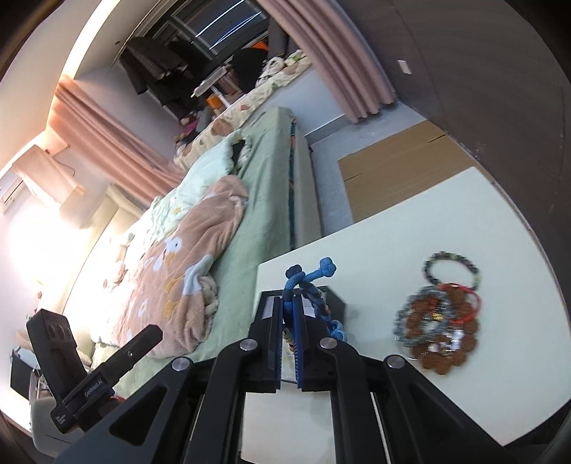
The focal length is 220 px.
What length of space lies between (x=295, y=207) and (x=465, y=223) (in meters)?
0.638

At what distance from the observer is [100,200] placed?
72.05 inches

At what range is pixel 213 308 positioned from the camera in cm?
44.0

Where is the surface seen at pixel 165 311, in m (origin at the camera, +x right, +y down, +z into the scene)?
(-0.274, 0.178, 0.425)

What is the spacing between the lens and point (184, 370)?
59 millimetres

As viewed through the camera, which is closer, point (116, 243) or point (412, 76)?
point (412, 76)

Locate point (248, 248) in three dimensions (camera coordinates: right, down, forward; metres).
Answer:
(-0.086, 0.039, 0.518)

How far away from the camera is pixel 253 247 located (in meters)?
0.513

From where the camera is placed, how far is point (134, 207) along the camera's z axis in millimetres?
2143

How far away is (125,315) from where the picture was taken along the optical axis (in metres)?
0.809

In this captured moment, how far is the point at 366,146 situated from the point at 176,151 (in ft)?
6.298

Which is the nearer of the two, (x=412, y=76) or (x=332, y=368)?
(x=332, y=368)

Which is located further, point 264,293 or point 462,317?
point 264,293

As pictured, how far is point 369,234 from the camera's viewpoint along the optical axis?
32.2 centimetres

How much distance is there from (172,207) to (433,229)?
3.656 feet

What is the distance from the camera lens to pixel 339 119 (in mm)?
1561

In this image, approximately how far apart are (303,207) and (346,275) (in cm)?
55.9

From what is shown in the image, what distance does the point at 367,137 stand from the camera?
1.331 metres

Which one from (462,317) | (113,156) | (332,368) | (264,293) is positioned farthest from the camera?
(113,156)

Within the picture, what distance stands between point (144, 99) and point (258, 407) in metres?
2.983

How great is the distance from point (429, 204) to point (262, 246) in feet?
1.195

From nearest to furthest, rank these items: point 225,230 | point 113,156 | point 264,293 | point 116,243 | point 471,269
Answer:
point 471,269 → point 264,293 → point 225,230 → point 116,243 → point 113,156

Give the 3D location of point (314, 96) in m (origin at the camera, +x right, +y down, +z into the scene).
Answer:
(0.219, -1.045, 1.461)
